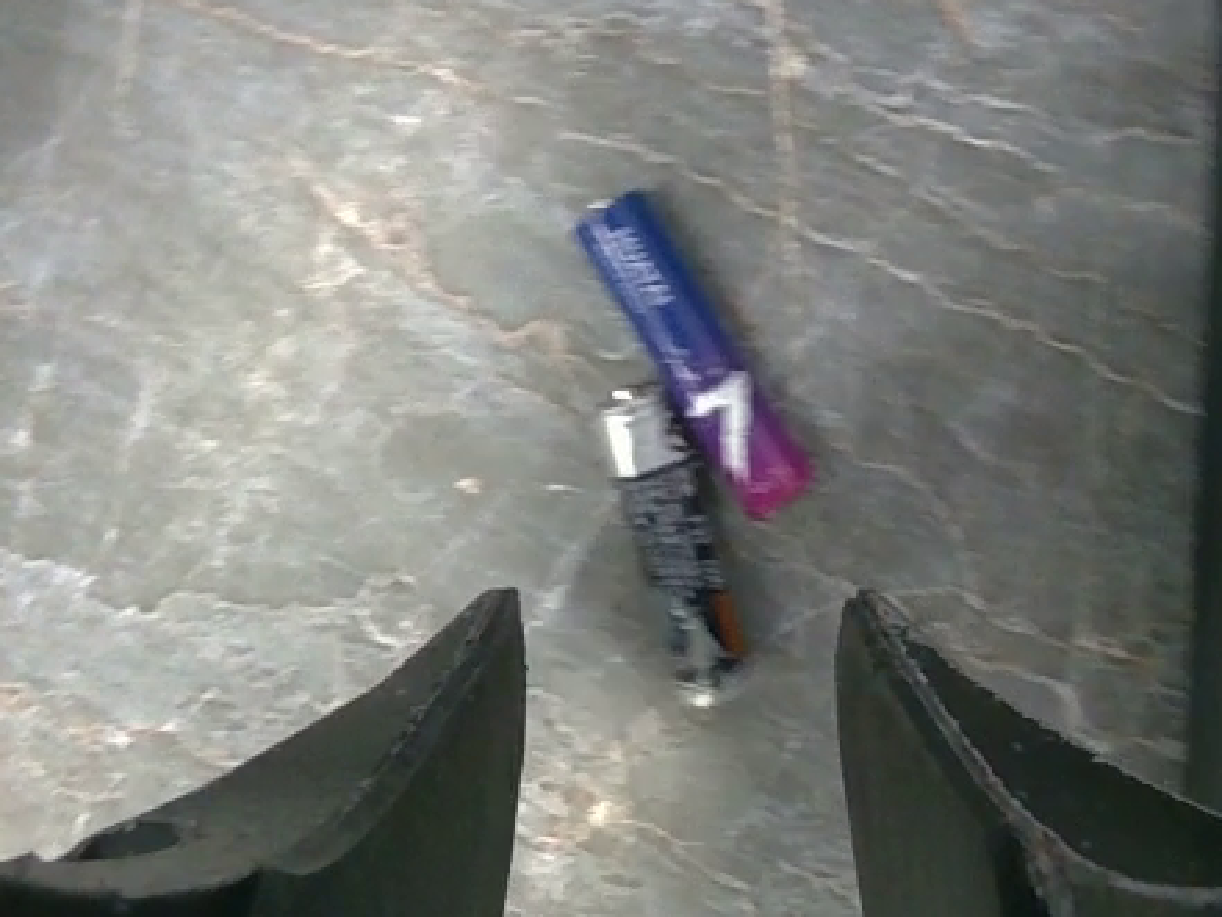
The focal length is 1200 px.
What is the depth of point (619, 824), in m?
0.172
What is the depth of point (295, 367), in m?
0.163
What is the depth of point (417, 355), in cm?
16.1
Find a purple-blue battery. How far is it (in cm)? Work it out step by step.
Pixel: (735, 425)
Edge pixels: (601, 205), (783, 506)
Size in pixels = sqrt((783 - 601)**2 + (506 - 205)**2) = 352 px
True size ~ 4.3 cm
Distance = focal length * true size / size in pixels = 1200 * 4.3 / 352 = 14.7 cm
